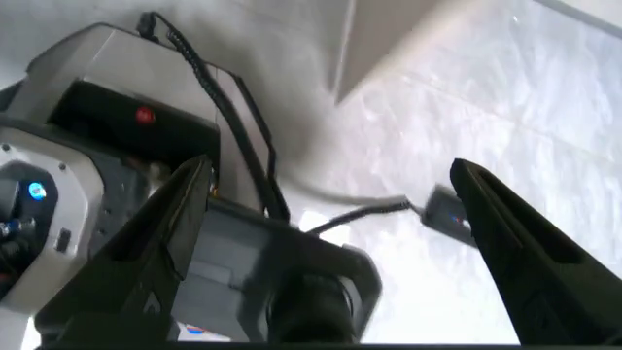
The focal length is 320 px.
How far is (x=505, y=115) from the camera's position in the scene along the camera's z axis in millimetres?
801

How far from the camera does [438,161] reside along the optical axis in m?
0.81

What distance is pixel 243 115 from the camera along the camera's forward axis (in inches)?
21.59

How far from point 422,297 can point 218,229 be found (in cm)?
69.5

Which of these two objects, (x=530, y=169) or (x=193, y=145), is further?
(x=530, y=169)

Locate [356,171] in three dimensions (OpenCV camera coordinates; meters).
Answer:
(0.117, -0.005, 0.815)

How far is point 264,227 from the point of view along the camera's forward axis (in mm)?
362

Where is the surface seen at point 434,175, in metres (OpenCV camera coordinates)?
(0.318, 0.005, 0.813)

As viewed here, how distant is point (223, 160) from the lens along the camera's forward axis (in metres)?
0.56

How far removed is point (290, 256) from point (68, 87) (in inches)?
18.99

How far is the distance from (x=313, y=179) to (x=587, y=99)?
2.342ft

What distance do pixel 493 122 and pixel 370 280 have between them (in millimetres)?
643

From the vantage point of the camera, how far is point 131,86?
53.6cm

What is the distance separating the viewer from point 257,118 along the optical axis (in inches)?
22.16

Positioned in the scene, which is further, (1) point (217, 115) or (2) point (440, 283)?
(2) point (440, 283)

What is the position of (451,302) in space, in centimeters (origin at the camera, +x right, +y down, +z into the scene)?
(38.3, 35.0, 86.1)

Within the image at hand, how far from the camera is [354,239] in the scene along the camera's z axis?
83.4 centimetres

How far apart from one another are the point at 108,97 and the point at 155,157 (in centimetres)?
12.7

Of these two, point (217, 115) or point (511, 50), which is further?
point (511, 50)

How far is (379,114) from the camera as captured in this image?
798 millimetres

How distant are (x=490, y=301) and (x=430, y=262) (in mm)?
208
